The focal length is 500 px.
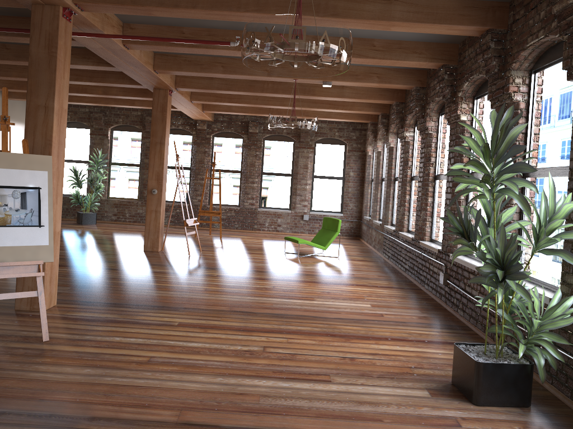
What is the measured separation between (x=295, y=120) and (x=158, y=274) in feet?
10.1

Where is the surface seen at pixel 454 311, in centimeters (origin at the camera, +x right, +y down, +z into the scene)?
(203, 146, 602)

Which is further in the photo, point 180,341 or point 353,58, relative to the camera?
point 353,58

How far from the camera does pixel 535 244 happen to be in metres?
3.36

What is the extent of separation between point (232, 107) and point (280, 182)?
3.01 meters

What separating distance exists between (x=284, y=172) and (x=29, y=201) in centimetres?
1035

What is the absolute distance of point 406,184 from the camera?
9.23 meters

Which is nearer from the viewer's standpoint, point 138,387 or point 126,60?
point 138,387

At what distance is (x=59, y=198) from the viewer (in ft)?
17.0

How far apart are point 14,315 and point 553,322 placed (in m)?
4.70

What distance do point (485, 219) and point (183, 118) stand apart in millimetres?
11347

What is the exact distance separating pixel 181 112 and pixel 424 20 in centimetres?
1022

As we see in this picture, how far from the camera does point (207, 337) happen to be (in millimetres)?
4522

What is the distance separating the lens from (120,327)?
4.65 metres

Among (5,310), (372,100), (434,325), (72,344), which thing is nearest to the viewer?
(72,344)

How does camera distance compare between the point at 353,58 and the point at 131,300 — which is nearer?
the point at 131,300

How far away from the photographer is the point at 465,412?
331 cm

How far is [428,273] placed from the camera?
7.21m

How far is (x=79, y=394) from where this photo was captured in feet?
10.5

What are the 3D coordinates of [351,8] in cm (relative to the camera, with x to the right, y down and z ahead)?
(64, -182, 492)

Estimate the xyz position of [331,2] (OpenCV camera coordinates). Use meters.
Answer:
(0.45, -1.88, 4.92)

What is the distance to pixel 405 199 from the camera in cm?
925

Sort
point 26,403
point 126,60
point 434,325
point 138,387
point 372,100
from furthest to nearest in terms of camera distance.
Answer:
point 372,100
point 126,60
point 434,325
point 138,387
point 26,403
